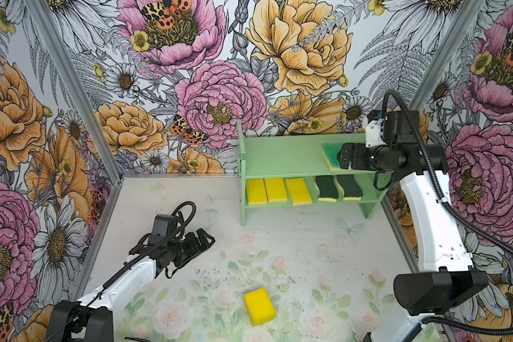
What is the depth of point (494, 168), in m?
0.73
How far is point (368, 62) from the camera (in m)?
0.91
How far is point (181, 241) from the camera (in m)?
0.77
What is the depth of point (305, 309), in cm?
86.5
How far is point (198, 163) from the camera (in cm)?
124.2
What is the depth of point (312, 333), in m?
0.81
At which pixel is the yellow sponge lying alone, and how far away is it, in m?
(261, 309), 0.823 m
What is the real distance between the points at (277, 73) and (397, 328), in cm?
81.8
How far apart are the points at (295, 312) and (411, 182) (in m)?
0.53
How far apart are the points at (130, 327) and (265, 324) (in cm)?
40.8
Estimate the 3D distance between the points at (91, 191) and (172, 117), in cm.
43.0
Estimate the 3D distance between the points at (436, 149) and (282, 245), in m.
0.60
